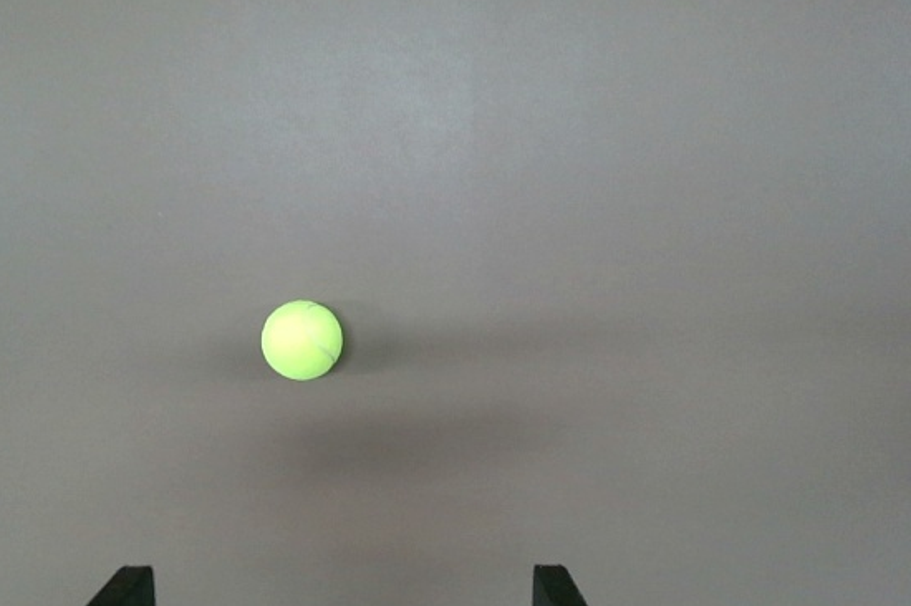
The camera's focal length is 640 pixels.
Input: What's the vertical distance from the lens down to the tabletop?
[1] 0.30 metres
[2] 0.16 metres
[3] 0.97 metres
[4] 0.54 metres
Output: 4
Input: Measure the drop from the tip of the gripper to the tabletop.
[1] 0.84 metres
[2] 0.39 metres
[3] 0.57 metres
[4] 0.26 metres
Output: 2
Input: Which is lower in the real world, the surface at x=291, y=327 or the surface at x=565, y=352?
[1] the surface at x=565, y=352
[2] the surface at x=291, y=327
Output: 1
